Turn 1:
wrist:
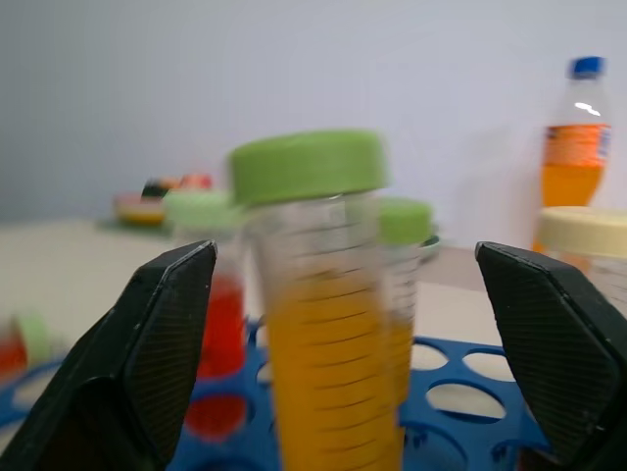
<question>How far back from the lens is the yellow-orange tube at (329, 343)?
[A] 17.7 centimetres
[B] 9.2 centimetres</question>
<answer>B</answer>
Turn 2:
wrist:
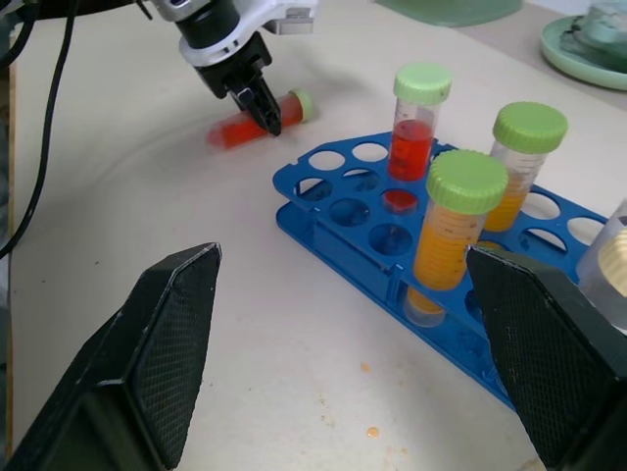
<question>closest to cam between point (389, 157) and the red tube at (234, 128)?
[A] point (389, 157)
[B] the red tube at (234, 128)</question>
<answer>A</answer>
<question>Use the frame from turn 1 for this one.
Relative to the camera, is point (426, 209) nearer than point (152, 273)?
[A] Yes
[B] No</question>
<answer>B</answer>
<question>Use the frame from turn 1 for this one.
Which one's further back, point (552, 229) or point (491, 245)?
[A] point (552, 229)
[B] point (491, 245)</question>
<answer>A</answer>
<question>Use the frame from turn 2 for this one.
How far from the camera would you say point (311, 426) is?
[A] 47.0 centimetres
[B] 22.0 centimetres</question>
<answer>B</answer>
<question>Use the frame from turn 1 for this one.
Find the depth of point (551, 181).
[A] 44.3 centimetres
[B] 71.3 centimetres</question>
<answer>A</answer>
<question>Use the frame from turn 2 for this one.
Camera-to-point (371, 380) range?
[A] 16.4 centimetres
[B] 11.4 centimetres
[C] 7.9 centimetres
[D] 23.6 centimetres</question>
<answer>D</answer>
